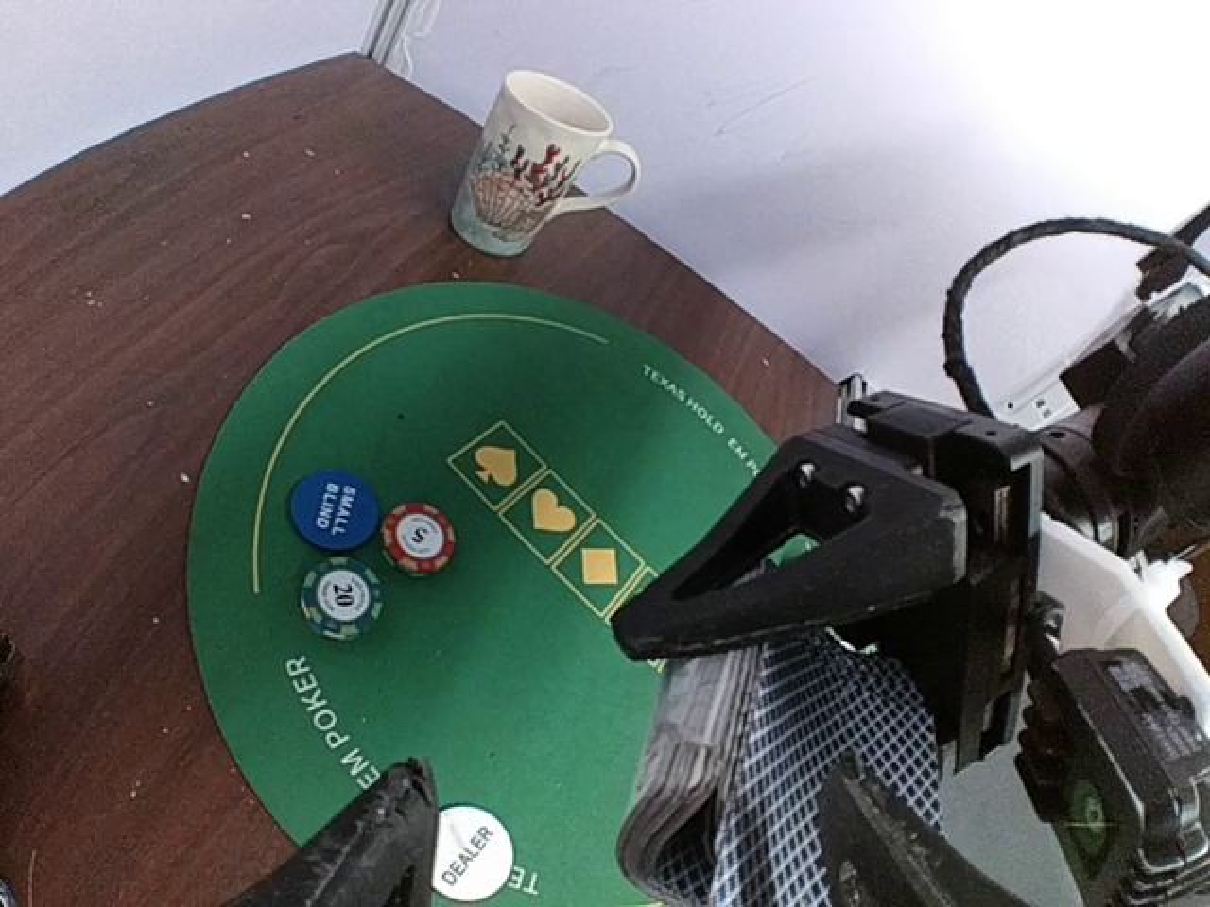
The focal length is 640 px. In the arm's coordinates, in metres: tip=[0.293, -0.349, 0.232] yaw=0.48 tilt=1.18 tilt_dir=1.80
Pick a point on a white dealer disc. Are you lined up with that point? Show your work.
White dealer disc: at (473, 868)
Going straight down, the gripper lands at: (393, 849)
Gap right in the image ≈ 0.038 m
Gap up in the image ≈ -0.004 m
Image right, in the arm's axes = (cos(yaw), sin(yaw)) = (cos(0.48), sin(0.48)) = (0.887, 0.462)
Image up, in the arm's axes = (-sin(yaw), cos(yaw)) = (-0.462, 0.887)
Move = gap right × image right + gap up × image up = 0.038 × (0.887, 0.462) + (-0.004) × (-0.462, 0.887) = (0.036, 0.014) m
Target = tip + move = (0.293, -0.349) + (0.036, 0.014) = (0.329, -0.335) m
Distance to move = √(0.036² + 0.014²) = 0.039 m
Lined up (within 0.02 m)? 0.039 ≥ 0.02, so no
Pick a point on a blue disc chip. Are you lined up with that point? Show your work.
Blue disc chip: at (333, 505)
Going straight down, the gripper lands at: (393, 849)
Gap right in the image ≈ -0.064 m
Gap up in the image ≈ 0.167 m
Image right, in the arm's axes = (cos(yaw), sin(yaw)) = (cos(0.48), sin(0.48)) = (0.887, 0.462)
Image up, in the arm's axes = (-sin(yaw), cos(yaw)) = (-0.462, 0.887)
Move = gap right × image right + gap up × image up = -0.064 × (0.887, 0.462) + 0.167 × (-0.462, 0.887) = (-0.134, 0.119) m
Target = tip + move = (0.293, -0.349) + (-0.134, 0.119) = (0.159, -0.230) m
Distance to move = √((-0.134)² + 0.119²) = 0.179 m
Lined up (within 0.02 m)? 0.179 ≥ 0.02, so no
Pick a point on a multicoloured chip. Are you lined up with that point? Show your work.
Multicoloured chip: at (343, 590)
Going straight down, the gripper lands at: (393, 849)
Gap right in the image ≈ -0.047 m
Gap up in the image ≈ 0.117 m
Image right, in the arm's axes = (cos(yaw), sin(yaw)) = (cos(0.48), sin(0.48)) = (0.887, 0.462)
Image up, in the arm's axes = (-sin(yaw), cos(yaw)) = (-0.462, 0.887)
Move = gap right × image right + gap up × image up = -0.047 × (0.887, 0.462) + 0.117 × (-0.462, 0.887) = (-0.096, 0.082) m
Target = tip + move = (0.293, -0.349) + (-0.096, 0.082) = (0.197, -0.267) m
Distance to move = √((-0.096)² + 0.082²) = 0.126 m
Lined up (within 0.02 m)? 0.126 ≥ 0.02, so no
